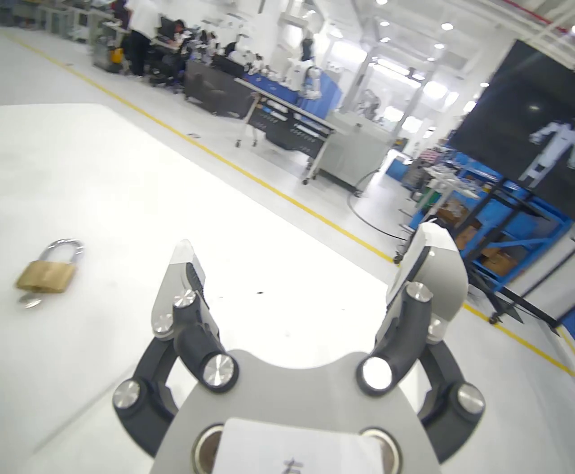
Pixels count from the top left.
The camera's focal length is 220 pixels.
Who is nearer to the camera, the spot at (241, 115) or the spot at (395, 245)? Answer in a sentence. Answer: When the spot at (241, 115) and the spot at (395, 245) are compared by distance to the camera, the closer is the spot at (395, 245).
Roughly how far is the spot at (395, 245) from the spot at (159, 94) in the actual scene? Answer in a sentence. Answer: Measured in 3D, the distance from the spot at (395, 245) to the spot at (159, 94) is 4.37 meters.
For this image, is the spot at (232, 20) less than 2.4 meters away from the camera? Answer: No.
